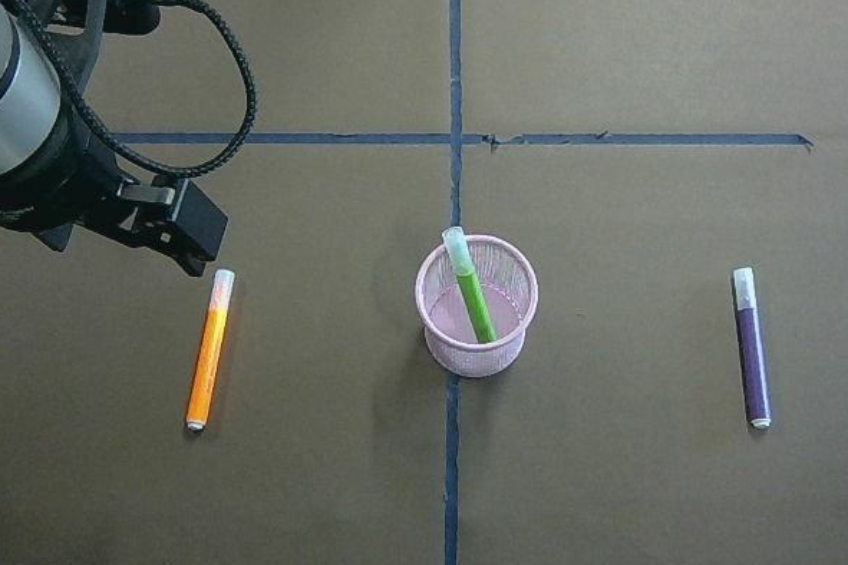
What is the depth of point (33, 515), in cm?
77.9
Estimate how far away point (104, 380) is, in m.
0.818
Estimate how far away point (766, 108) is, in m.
0.910
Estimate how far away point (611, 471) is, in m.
0.794
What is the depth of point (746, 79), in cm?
92.7
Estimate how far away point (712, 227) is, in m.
0.867
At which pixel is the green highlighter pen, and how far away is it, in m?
(455, 243), 0.752 m
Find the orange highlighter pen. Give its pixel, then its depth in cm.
(221, 290), 84.1 cm
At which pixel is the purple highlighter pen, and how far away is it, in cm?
(754, 357), 81.8 cm
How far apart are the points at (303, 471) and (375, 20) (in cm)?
42.0
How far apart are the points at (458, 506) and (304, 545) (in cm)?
12.1
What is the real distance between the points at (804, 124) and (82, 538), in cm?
69.9
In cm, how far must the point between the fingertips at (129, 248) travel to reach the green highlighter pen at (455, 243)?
23.7
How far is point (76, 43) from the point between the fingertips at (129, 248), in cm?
17.7
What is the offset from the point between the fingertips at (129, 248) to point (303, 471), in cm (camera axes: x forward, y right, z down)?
16.8, 7.9, 17.4
